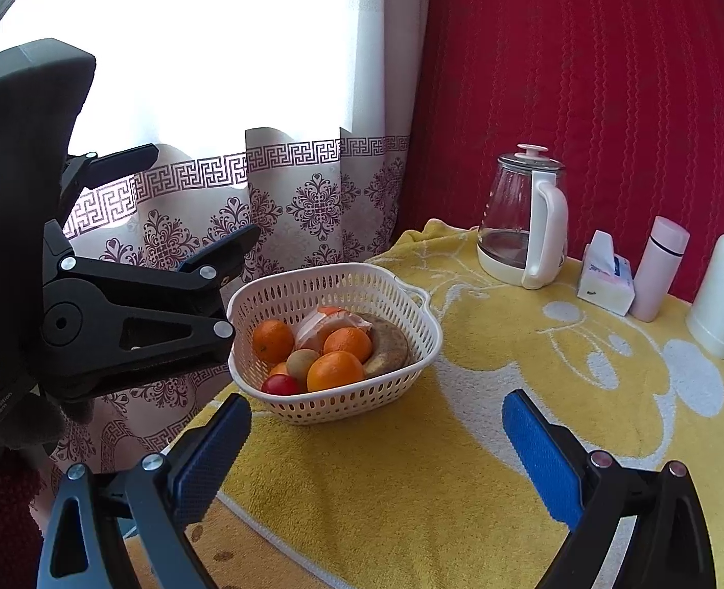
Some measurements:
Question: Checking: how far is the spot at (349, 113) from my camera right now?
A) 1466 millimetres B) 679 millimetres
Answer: B)

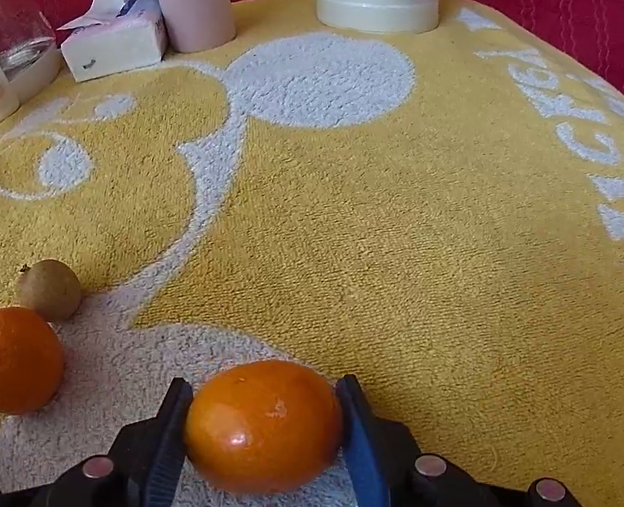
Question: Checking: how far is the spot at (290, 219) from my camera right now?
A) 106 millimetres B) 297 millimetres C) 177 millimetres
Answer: C)

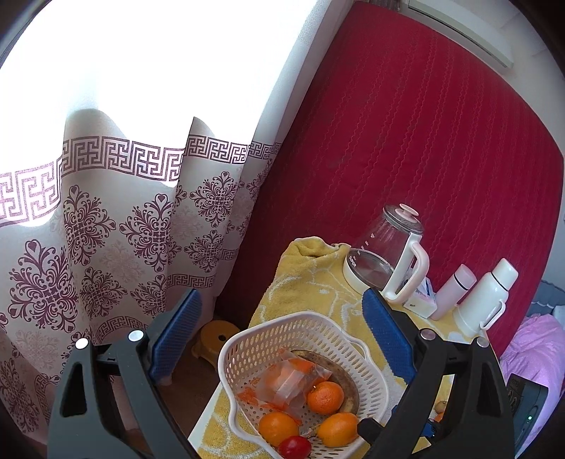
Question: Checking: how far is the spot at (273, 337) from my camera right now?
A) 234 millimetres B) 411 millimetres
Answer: A)

